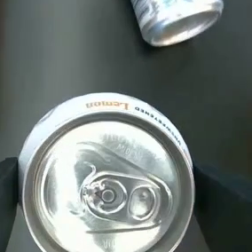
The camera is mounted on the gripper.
What's the camera's distance to the point at (225,232)?
Answer:
About 88 mm.
Which one is farther, camera-wise: the point at (76,162) or the silver-and-blue fallen can @ (169,1)?
Answer:
The silver-and-blue fallen can @ (169,1).
How much distance separates the camera from the point at (68,163)?
Answer:
About 87 mm.
hey which is further back, the point at (153,17) or the point at (73,75)
Answer:
The point at (73,75).
Along the viewing direction, how far away is the point at (16,119)?
Answer:
About 203 mm.
What's the camera depth reading for the point at (92,59)?
Answer:
About 212 mm.
how far the silver-and-blue fallen can @ (169,1) from the point at (76,162)
Answer:
About 124 mm.
